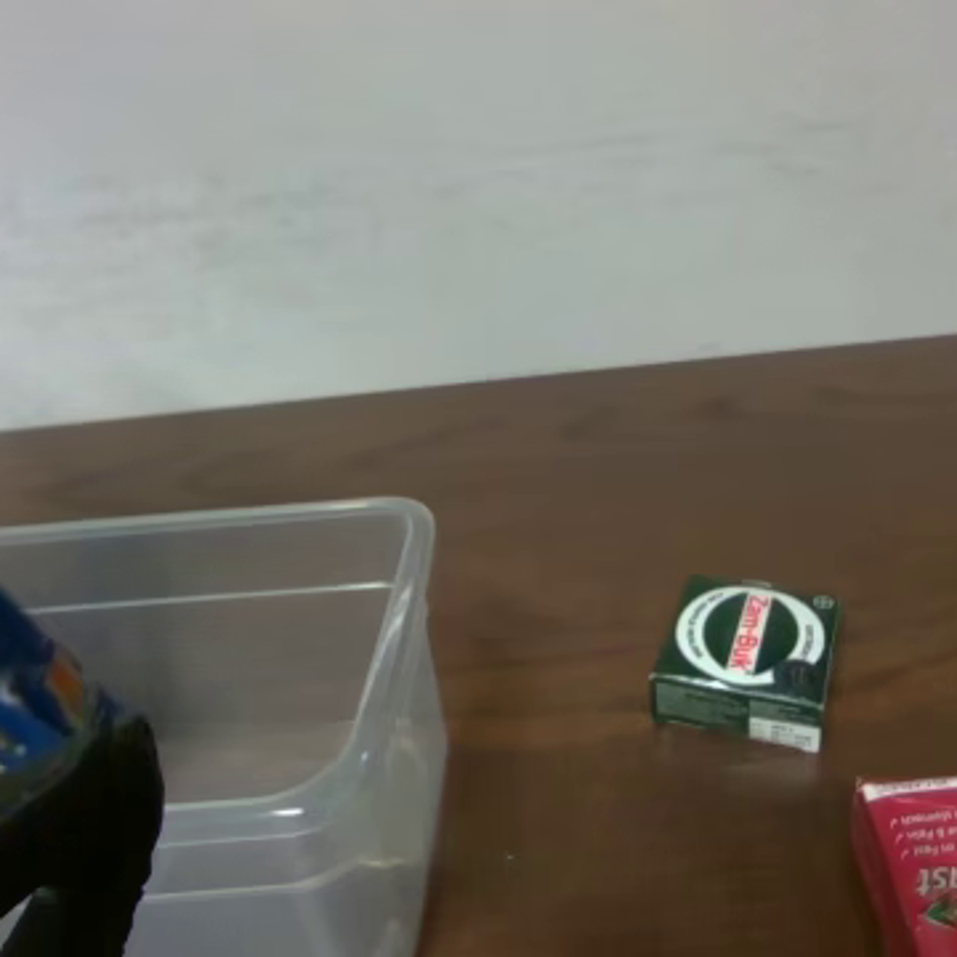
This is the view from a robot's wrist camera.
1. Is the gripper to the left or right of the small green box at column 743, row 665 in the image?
left
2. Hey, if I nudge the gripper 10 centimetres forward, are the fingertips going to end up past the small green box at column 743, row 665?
no
